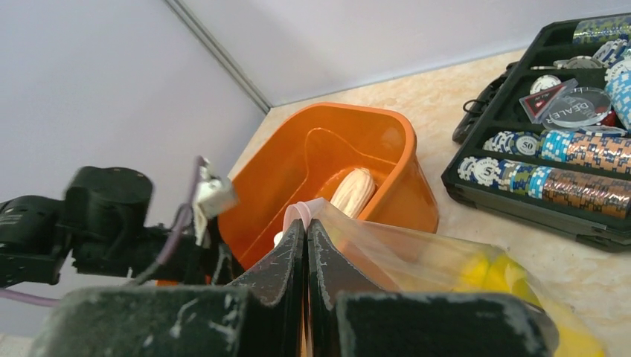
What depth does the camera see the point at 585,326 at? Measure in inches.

11.8 inches

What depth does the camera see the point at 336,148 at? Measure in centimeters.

56.8 centimeters

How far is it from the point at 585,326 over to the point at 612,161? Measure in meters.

0.164 meters

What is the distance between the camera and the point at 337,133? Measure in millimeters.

540 millimeters

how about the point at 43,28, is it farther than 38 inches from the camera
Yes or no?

No

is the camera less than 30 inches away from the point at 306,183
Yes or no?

Yes

